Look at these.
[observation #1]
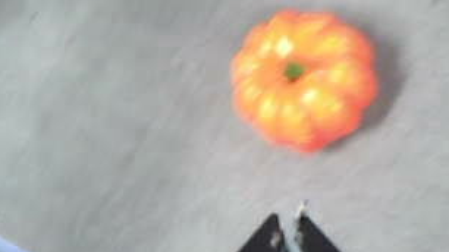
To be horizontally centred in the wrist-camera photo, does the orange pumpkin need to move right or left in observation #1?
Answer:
left
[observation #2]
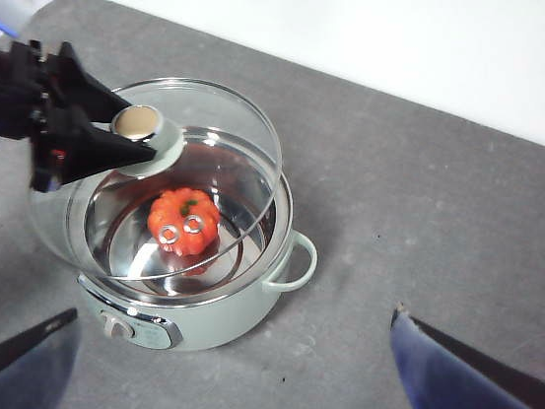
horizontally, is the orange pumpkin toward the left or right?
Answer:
left
